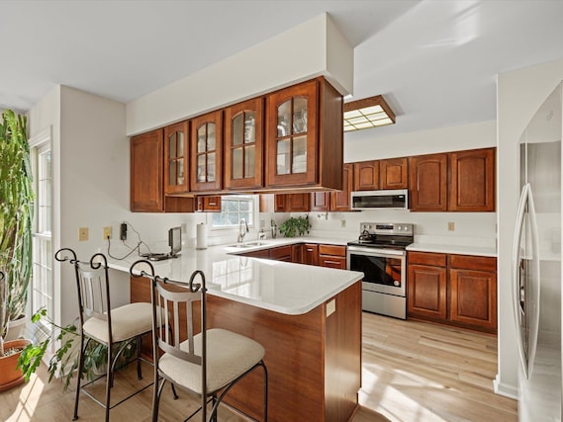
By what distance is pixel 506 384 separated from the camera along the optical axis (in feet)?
6.95

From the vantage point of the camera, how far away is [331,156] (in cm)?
172

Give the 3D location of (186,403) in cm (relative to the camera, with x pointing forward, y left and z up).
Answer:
(204, 68, -139)

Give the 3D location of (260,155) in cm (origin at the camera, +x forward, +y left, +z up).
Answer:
(189, 14, 37)

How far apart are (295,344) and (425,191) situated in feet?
9.62

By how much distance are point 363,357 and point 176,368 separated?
77.0 inches

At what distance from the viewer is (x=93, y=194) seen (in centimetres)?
258

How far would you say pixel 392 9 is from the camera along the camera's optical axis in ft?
4.75

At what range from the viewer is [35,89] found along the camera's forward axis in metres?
2.48

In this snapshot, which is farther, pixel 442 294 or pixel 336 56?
pixel 442 294

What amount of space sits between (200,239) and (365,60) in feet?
8.06

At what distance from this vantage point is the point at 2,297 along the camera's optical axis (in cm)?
231

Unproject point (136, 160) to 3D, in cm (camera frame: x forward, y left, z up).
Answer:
(284, 145, 50)

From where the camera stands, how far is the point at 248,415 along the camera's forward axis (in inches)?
74.3

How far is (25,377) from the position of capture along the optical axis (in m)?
2.28

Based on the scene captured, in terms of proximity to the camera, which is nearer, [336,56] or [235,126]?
[336,56]

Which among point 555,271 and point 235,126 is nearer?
point 555,271

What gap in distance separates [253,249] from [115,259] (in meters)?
1.56

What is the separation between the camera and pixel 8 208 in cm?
243

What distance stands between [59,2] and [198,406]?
258cm

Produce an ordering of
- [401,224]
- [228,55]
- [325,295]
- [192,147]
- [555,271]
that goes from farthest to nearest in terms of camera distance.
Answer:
1. [401,224]
2. [192,147]
3. [228,55]
4. [325,295]
5. [555,271]

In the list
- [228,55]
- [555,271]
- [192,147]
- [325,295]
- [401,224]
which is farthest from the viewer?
[401,224]

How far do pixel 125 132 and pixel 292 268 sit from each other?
216 cm
